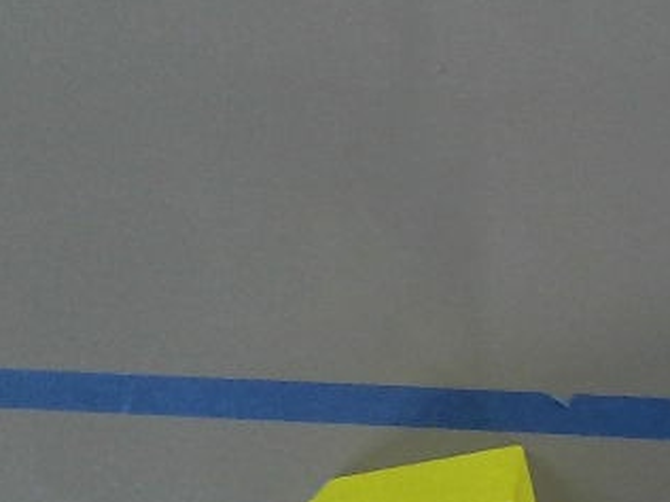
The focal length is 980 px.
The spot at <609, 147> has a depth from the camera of 23 centimeters.
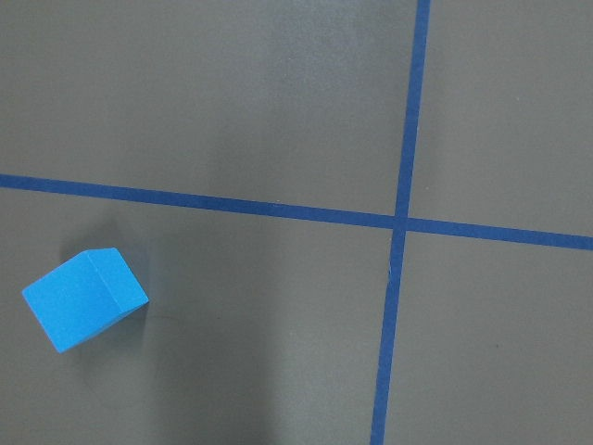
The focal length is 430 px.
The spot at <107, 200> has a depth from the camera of 33 centimeters.
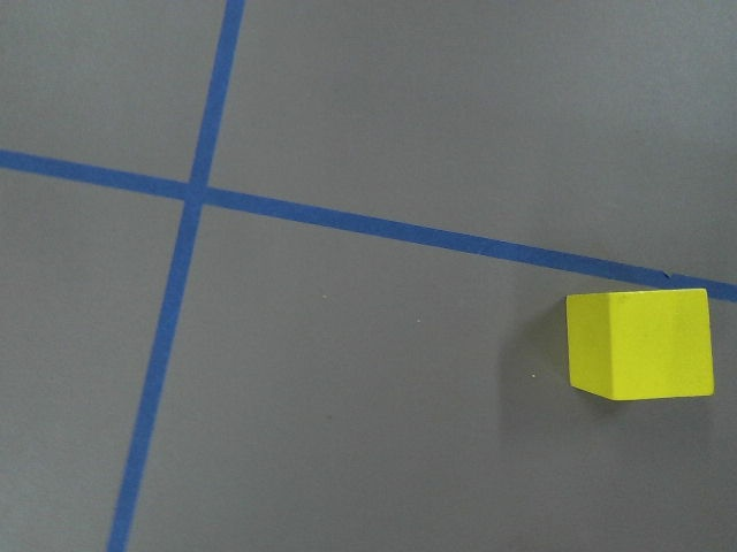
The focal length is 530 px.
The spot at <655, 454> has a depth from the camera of 30 centimeters.
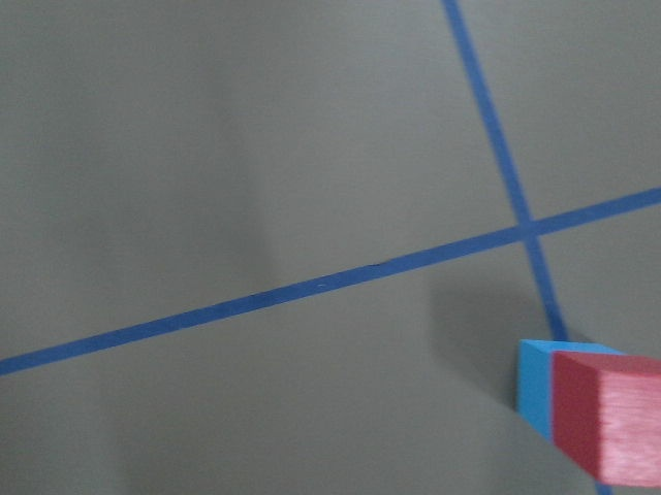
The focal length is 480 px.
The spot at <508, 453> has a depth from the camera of 30 centimeters.
